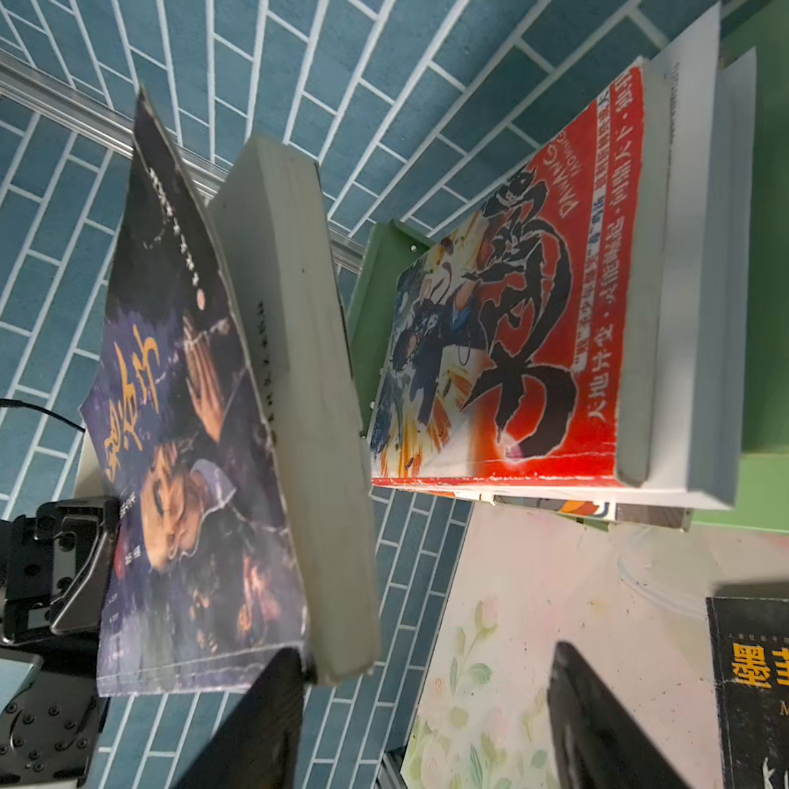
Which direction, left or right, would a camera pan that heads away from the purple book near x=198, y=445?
right

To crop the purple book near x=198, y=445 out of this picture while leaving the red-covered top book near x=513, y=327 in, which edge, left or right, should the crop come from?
left

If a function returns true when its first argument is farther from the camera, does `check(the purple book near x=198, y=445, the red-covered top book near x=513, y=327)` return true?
no

